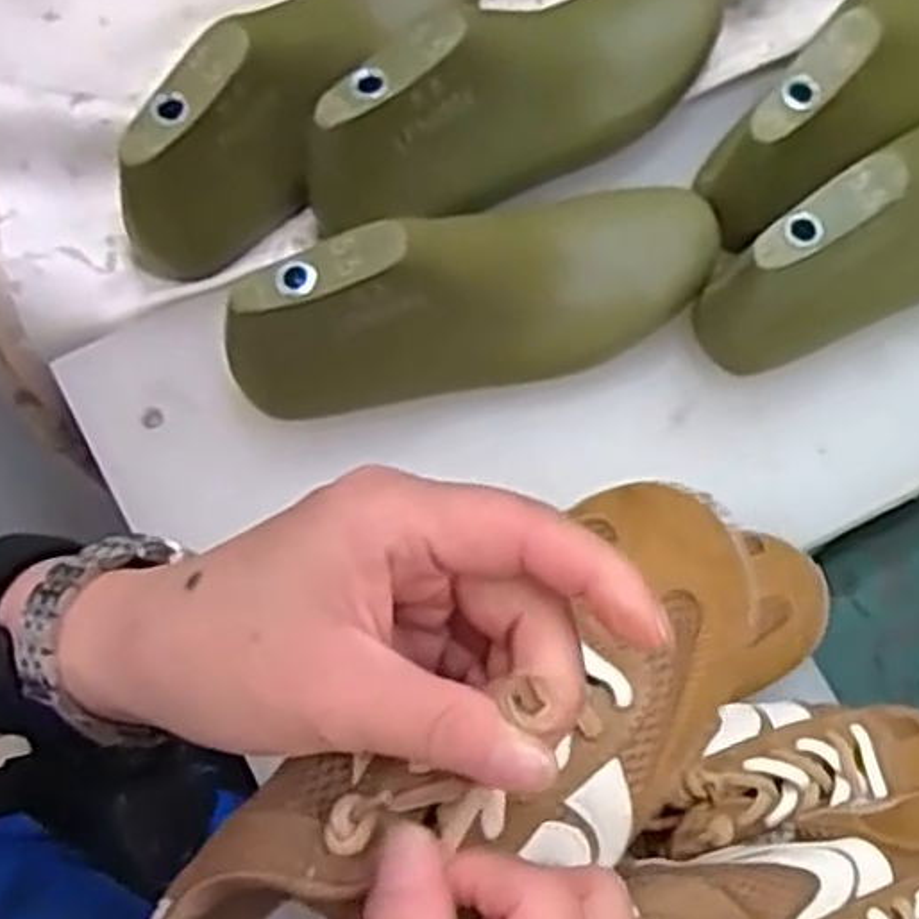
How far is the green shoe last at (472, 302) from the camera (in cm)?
50.8
